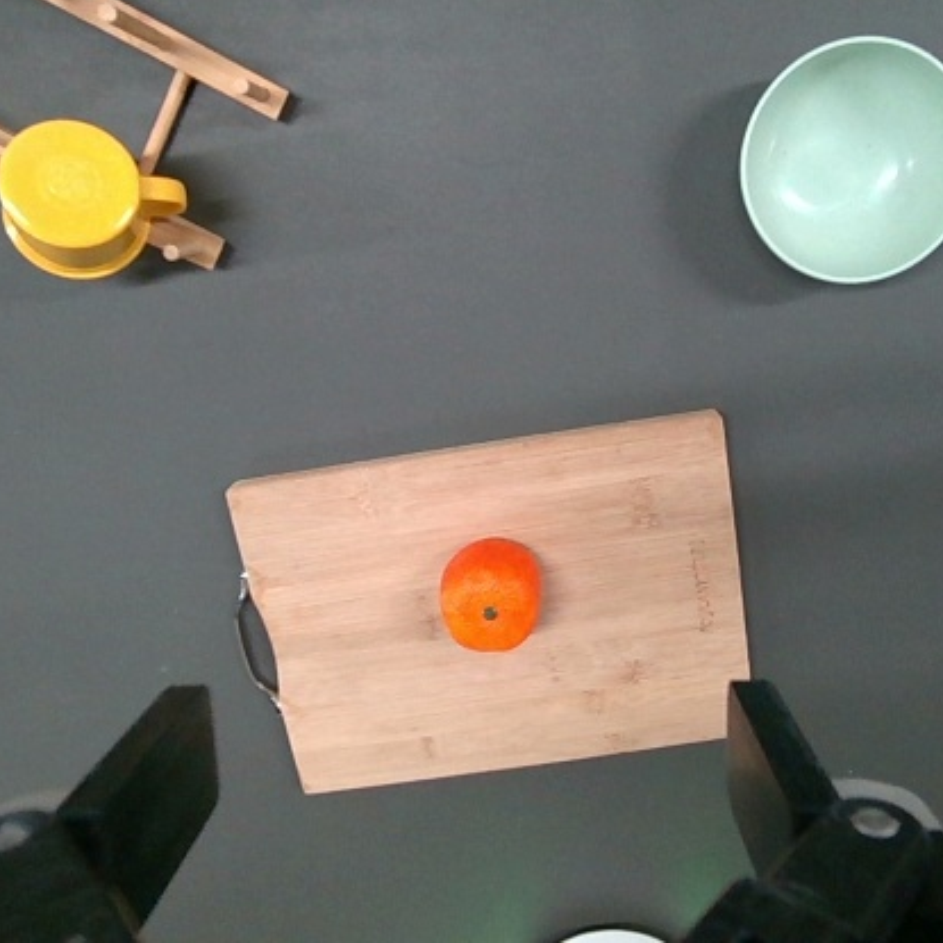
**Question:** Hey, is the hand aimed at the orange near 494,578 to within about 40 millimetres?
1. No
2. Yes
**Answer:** 1

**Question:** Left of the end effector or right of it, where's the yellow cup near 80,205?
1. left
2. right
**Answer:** 1

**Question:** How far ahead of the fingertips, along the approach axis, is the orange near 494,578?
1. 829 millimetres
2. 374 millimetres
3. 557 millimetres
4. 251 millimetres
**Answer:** 2

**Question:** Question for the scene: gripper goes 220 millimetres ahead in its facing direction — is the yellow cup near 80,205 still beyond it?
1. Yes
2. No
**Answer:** 1

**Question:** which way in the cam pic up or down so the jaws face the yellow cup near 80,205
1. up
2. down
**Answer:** 1

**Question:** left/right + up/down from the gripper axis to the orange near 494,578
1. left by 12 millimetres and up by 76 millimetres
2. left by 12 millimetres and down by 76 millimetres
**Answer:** 2

